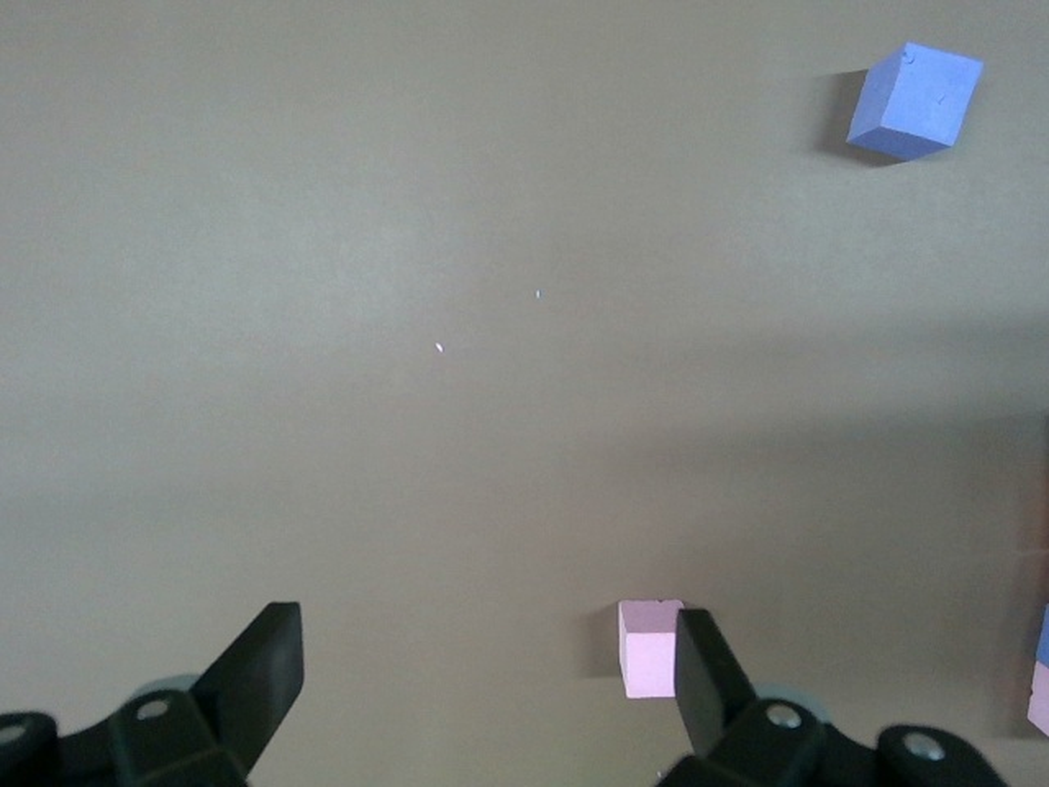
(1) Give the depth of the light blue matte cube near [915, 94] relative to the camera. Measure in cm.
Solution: 47.8
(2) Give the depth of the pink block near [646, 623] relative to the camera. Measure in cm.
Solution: 57.4
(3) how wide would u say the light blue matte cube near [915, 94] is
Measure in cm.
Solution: 8.0
